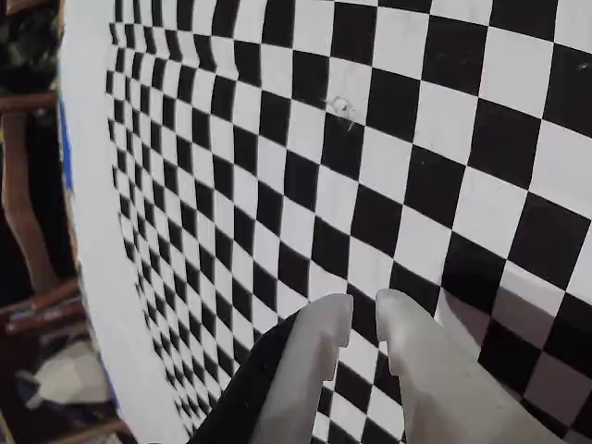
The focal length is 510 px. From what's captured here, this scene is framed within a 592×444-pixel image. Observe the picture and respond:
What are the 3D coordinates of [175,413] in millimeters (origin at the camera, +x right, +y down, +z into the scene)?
(-151, 188, 433)

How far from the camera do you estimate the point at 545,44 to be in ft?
0.362

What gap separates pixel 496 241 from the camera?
13.7 centimetres

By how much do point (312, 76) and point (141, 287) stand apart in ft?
0.954

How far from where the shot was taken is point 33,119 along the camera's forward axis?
0.800 meters

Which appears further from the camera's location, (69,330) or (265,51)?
(69,330)

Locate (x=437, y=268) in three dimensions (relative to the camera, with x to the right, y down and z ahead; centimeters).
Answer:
(3.3, 1.6, 15.6)

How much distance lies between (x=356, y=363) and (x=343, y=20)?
0.132m

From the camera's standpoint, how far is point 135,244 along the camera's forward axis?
382 mm

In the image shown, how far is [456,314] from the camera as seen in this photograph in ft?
0.505

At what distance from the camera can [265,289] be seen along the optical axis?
23.4cm

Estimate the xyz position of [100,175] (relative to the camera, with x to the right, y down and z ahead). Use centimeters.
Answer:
(-21.5, -4.0, 42.5)

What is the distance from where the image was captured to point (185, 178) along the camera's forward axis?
0.908 feet

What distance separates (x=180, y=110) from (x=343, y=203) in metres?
0.130

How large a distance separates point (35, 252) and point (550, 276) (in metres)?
0.810

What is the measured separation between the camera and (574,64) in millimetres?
106

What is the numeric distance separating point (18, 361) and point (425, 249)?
4.835 ft

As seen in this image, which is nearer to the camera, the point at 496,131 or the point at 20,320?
the point at 496,131

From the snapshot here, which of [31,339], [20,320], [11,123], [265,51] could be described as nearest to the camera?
[265,51]

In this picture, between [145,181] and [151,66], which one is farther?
[145,181]

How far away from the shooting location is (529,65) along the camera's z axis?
116 millimetres

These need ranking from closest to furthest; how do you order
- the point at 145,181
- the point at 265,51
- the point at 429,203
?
the point at 429,203, the point at 265,51, the point at 145,181

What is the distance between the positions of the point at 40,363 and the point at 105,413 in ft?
0.804
